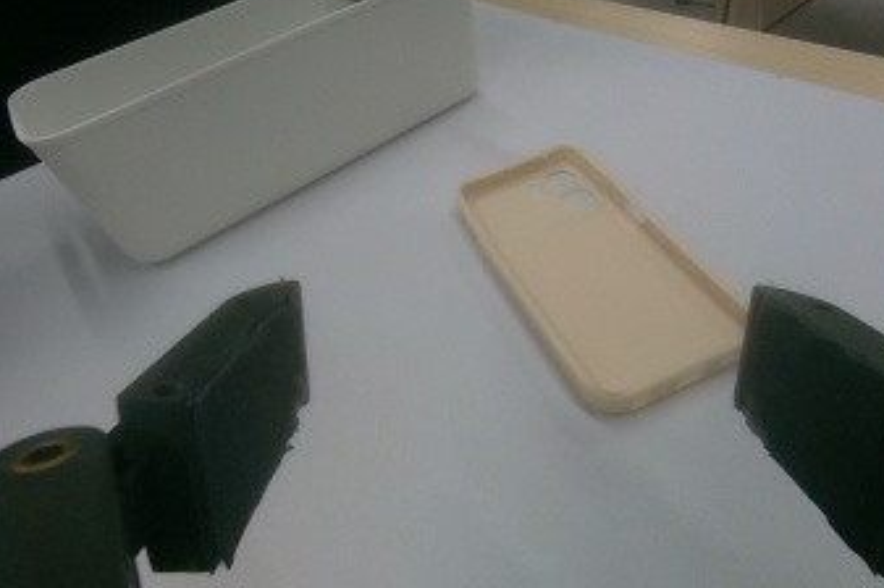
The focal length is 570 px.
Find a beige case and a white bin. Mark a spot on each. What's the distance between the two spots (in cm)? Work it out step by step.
Beige case: at (638, 318), depth: about 25.0 cm
White bin: at (208, 116), depth: about 30.5 cm
Offset across the image: about 23.9 cm
Depth offset = 30.5 - 25.0 = 5.5 cm
Total distance = sqrt(offset across the image^2 + depth offset^2) = sqrt(23.9^2 + 5.5^2) = 24.5 cm
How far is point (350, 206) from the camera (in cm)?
34.8
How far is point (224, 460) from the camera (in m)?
0.07
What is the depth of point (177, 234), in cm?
32.8
